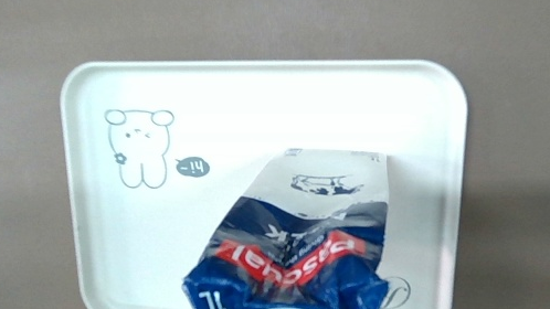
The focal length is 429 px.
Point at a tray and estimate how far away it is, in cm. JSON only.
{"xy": [410, 126], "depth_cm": 29.7}
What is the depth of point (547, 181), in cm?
29.5
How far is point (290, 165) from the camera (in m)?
0.27
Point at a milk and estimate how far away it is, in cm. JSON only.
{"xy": [300, 290], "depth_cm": 12.6}
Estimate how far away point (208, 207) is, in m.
0.34
